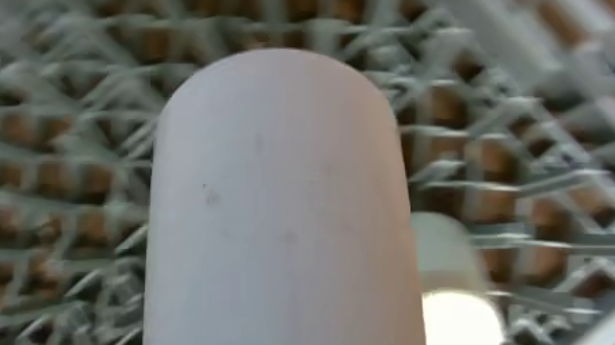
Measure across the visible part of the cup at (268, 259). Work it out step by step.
Actual size ≈ 5.6 cm
Edges: (147, 262), (415, 257)
Size in pixels = √((415 - 147)² + (262 - 257)²) = 268 px
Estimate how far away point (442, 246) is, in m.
0.256
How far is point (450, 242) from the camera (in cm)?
26.2
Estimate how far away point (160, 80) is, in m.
0.341
